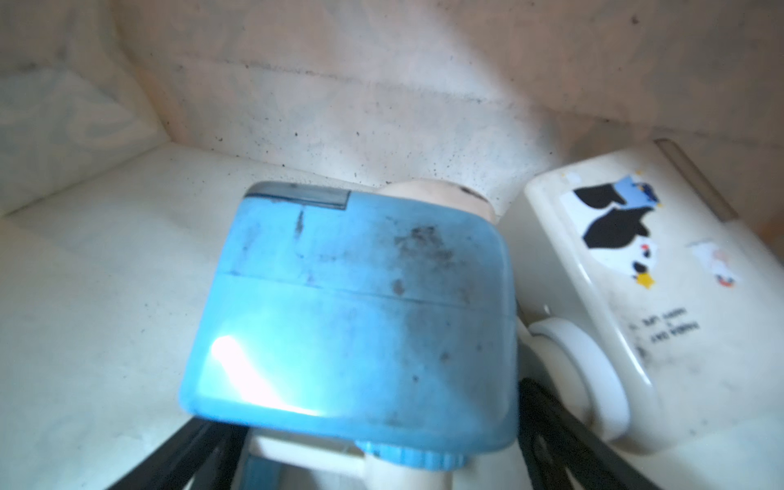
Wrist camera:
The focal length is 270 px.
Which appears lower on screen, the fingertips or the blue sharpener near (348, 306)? The fingertips.
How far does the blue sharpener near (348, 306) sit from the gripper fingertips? 4.3 cm.
